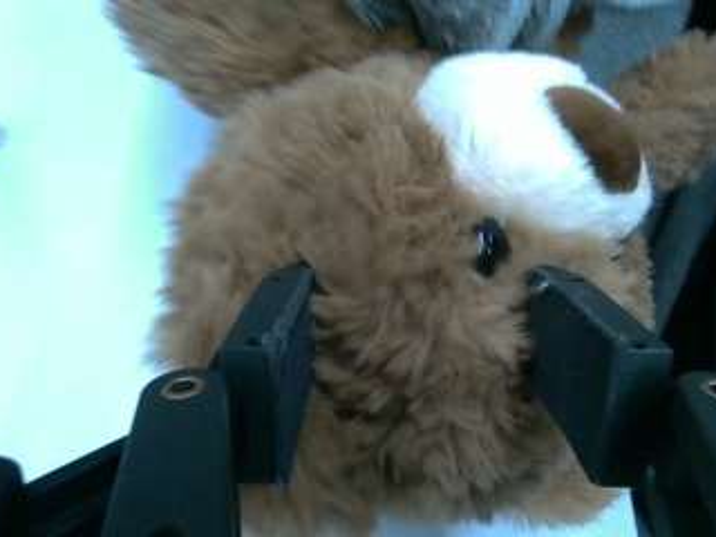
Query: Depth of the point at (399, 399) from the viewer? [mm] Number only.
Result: 93
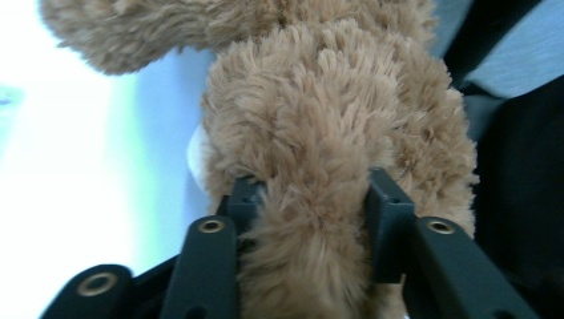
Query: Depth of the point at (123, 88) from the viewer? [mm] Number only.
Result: 202
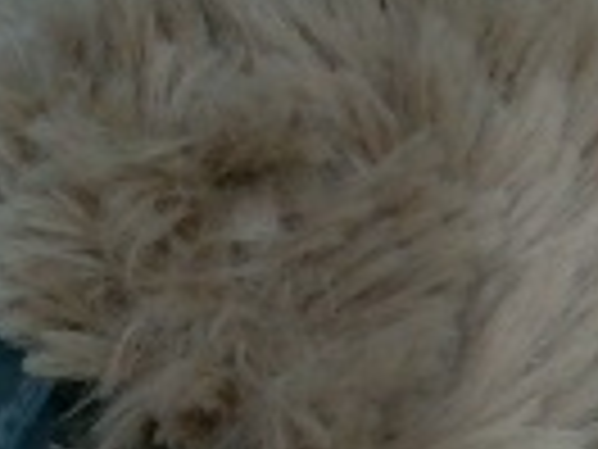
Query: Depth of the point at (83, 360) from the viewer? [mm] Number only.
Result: 83
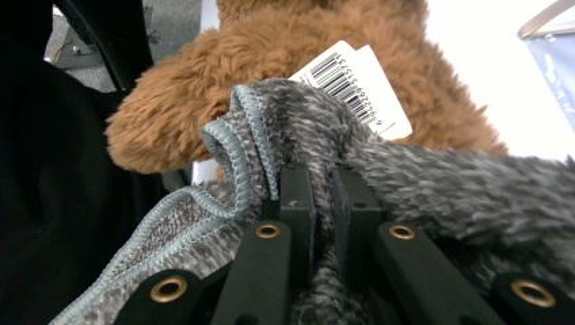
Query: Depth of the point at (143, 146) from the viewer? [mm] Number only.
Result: 161
